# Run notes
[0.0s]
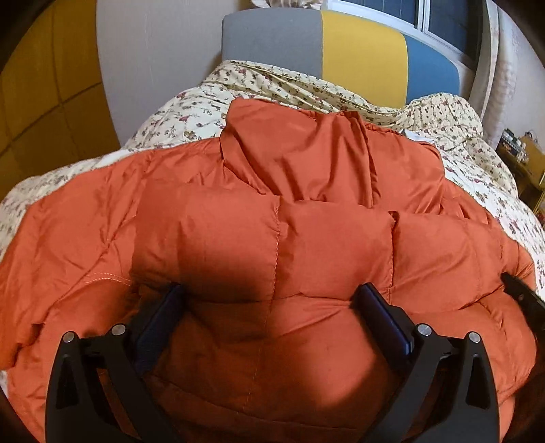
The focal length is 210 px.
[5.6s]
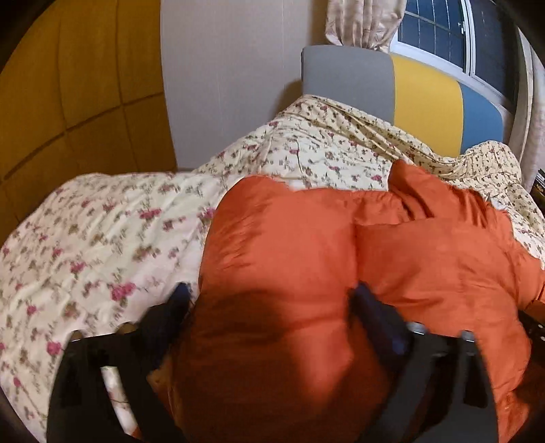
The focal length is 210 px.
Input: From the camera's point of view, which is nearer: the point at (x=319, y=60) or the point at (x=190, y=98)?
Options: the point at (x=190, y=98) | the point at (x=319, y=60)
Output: the point at (x=319, y=60)
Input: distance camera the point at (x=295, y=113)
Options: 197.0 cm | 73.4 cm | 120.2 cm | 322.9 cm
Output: 73.4 cm
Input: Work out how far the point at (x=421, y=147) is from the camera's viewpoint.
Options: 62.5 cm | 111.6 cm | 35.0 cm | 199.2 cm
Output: 62.5 cm
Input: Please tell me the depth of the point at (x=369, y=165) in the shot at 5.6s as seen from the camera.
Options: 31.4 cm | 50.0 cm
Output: 50.0 cm
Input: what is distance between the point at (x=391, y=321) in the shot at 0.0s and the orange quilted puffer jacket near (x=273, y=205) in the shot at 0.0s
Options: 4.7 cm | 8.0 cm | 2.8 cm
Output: 8.0 cm
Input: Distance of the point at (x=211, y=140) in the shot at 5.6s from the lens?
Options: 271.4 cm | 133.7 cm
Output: 133.7 cm
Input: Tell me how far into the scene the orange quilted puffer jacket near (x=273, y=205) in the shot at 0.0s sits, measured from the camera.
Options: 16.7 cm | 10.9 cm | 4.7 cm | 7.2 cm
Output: 10.9 cm
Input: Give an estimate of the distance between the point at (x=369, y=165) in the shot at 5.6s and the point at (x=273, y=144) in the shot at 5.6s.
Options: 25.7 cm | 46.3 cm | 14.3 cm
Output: 25.7 cm
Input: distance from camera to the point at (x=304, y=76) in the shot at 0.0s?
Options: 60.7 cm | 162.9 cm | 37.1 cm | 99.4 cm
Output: 60.7 cm
